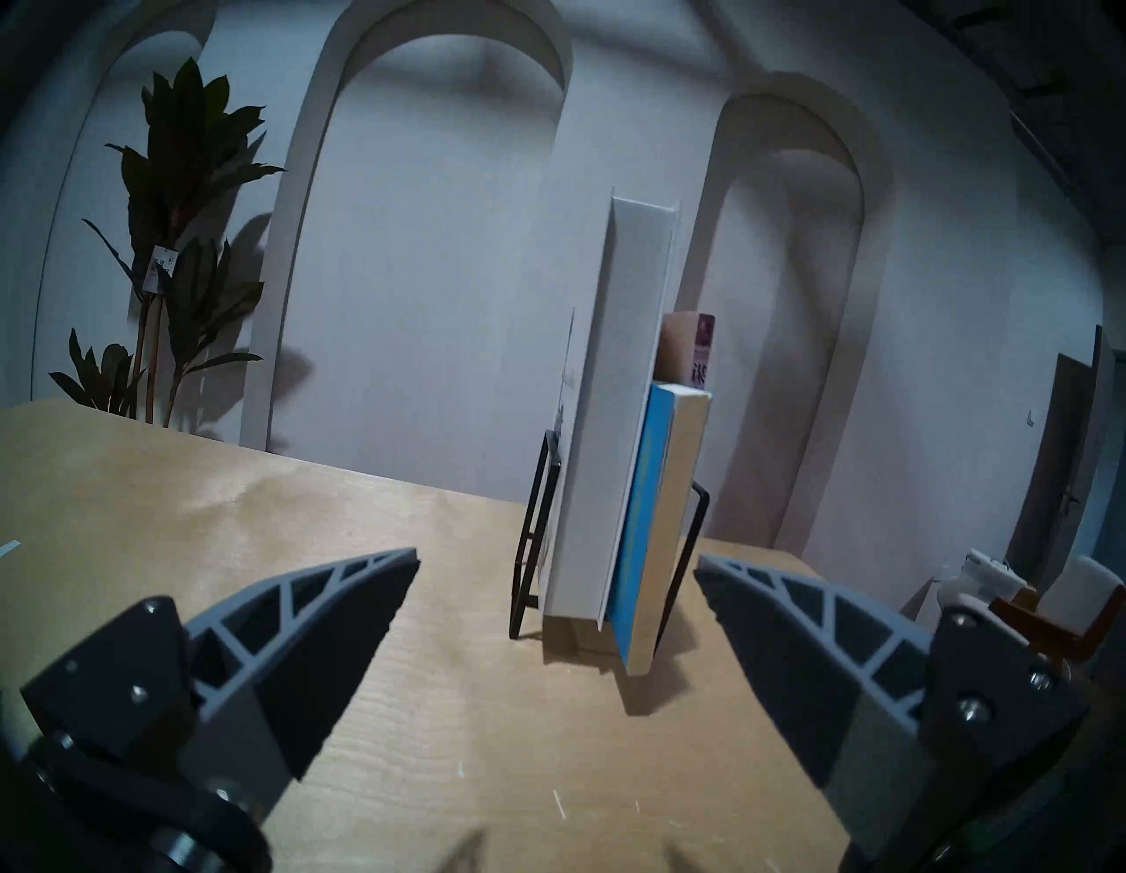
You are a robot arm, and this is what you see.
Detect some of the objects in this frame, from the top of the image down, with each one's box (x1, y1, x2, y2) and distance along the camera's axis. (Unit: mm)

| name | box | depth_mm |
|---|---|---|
| green potted plant | [51, 59, 282, 426] | 872 |
| brown book | [654, 311, 715, 389] | 267 |
| blue book | [607, 383, 711, 675] | 212 |

